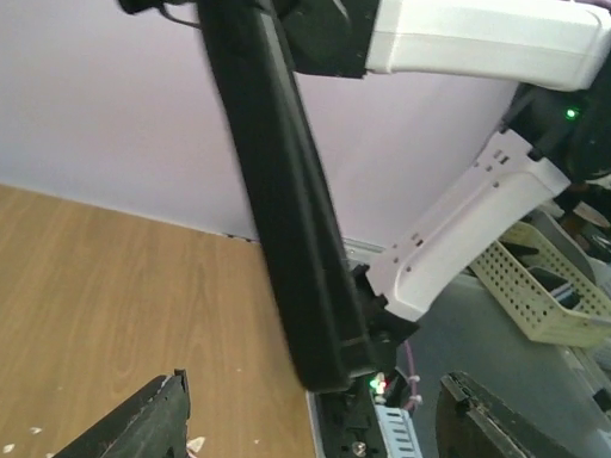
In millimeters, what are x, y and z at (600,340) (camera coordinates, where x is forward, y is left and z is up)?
(835, -534, -202)

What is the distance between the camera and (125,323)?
504 mm

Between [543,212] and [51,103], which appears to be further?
[543,212]

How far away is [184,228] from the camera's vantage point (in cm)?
68.4

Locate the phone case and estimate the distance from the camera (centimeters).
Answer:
(302, 241), 10.8 centimeters

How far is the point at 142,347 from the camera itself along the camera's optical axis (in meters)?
0.489

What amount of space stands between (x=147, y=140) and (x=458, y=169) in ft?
1.616

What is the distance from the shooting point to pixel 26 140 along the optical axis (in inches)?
24.15

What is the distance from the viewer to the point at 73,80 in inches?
23.03

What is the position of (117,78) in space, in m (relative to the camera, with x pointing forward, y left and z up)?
(0.592, 0.238, 0.191)

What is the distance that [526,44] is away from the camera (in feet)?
1.029

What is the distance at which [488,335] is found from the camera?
0.767 metres

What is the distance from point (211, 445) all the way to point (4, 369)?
0.198 metres

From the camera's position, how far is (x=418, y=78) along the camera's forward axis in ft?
2.207

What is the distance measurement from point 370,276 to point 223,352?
190 mm

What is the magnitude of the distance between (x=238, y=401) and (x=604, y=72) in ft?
1.418

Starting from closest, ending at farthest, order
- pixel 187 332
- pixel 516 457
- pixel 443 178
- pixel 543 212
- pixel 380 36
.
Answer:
pixel 516 457, pixel 380 36, pixel 187 332, pixel 443 178, pixel 543 212

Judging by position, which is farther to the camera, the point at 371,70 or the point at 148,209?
the point at 148,209
